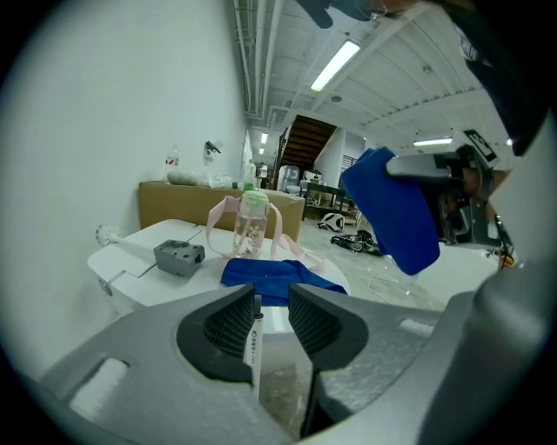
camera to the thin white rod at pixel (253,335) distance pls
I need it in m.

That's 0.15 meters.

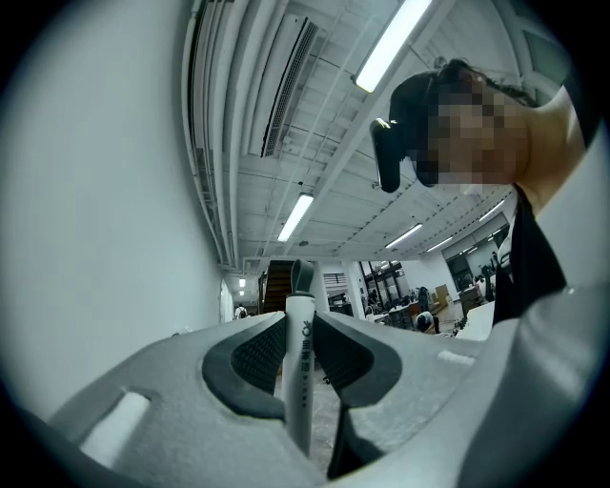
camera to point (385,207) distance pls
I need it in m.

That's 2.77 meters.

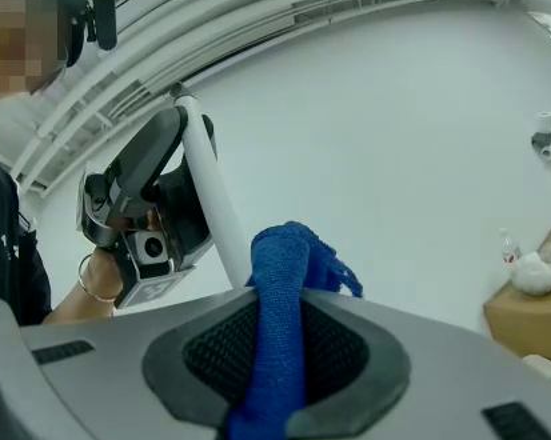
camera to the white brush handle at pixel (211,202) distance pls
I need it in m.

That's 0.14 meters.

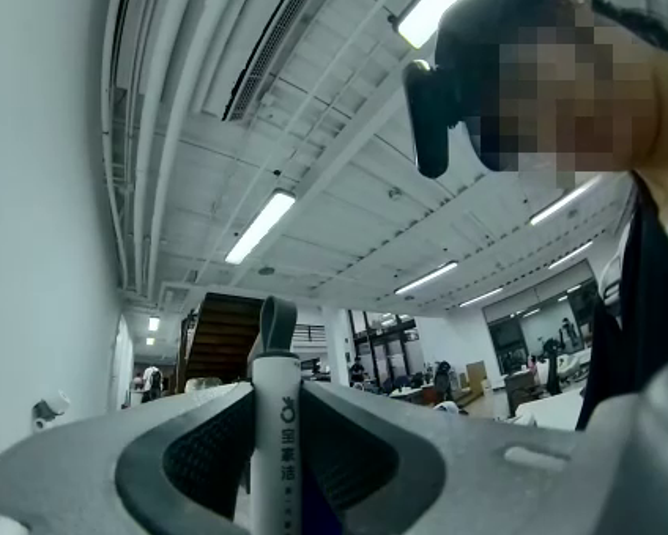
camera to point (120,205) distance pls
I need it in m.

That's 1.47 meters.

